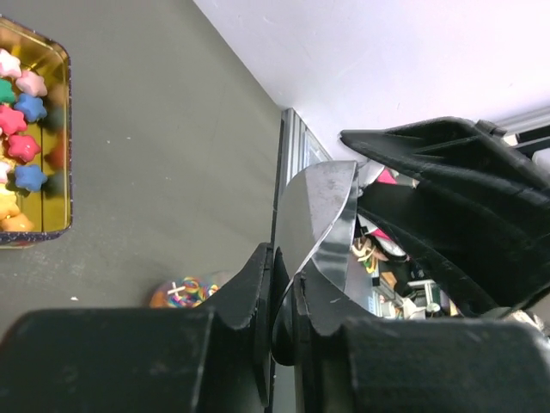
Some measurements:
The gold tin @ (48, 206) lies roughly two hundred thirty-three millimetres from the fingertips.
